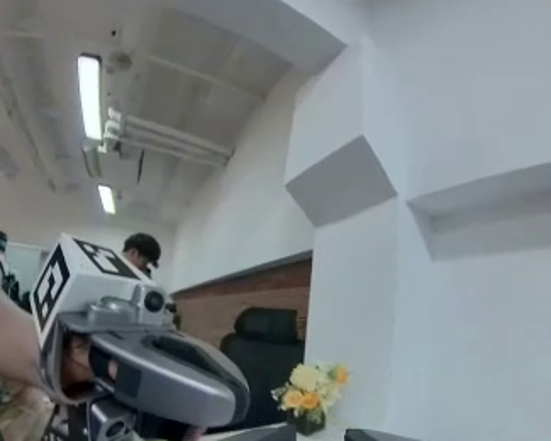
in the picture how much farther away pixel (243, 89) is than pixel (539, 387)
Answer:
approx. 2106 mm
Check whether pixel (256, 114) lies at a greater depth than pixel (489, 155). Reply YES or NO.
Answer:
YES
Distance between pixel (539, 387) and the flowers @ (311, 390) please
Answer:
approx. 576 mm
Based on this photo, what's the distance between pixel (243, 89) and pixel (209, 414)?
Answer:
approx. 2673 mm
At what distance from the camera does the flowers @ (311, 390) appear?
Answer:
approx. 484 mm
Need depth of pixel (209, 414) from the camera.
Answer:
approx. 108 mm
Which one's further back, pixel (438, 268) or pixel (546, 262)?
Answer:
pixel (438, 268)
I want to know how far pixel (546, 262) is from pixel (438, 268).
Answer:
approx. 318 mm
